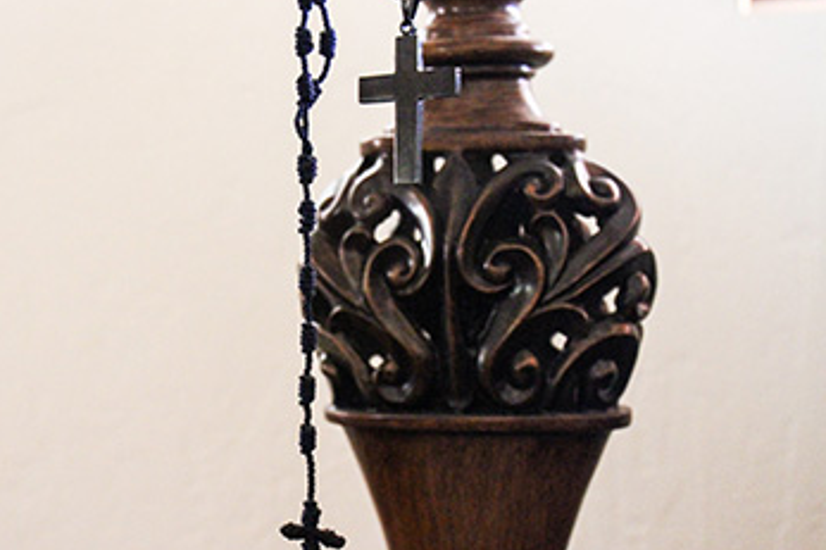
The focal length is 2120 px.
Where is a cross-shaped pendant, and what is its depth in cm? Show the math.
Position in the image: (410, 103)
Endpoints: (403, 182), (413, 32)
Size in the image = sqrt((413 - 403)^2 + (182 - 32)^2) = 150 px
Real size ≈ 5.0 cm
Depth = focal length * real size / size in the image = 2120 * 5.0 / 150 = 70.7 cm
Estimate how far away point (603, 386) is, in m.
0.701
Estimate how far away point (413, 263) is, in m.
0.695
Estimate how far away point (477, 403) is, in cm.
69.9
